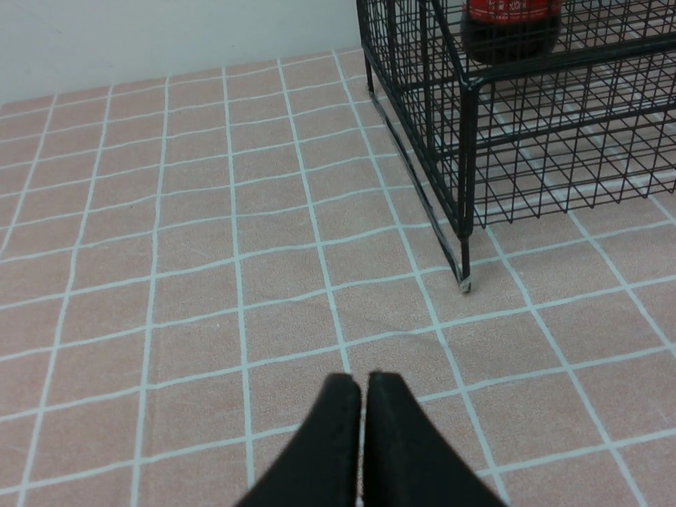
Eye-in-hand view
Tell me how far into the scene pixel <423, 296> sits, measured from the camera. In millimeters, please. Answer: I'd estimate 330 mm.
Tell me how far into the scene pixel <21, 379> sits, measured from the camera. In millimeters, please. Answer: I'd estimate 320 mm.
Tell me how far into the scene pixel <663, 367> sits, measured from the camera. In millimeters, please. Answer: I'd estimate 279 mm.
